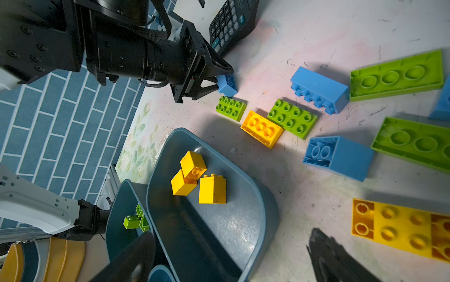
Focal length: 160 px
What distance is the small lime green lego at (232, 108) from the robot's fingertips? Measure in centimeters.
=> Roughly 23.0 cm.
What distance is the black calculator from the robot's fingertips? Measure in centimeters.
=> Roughly 36.4 cm.
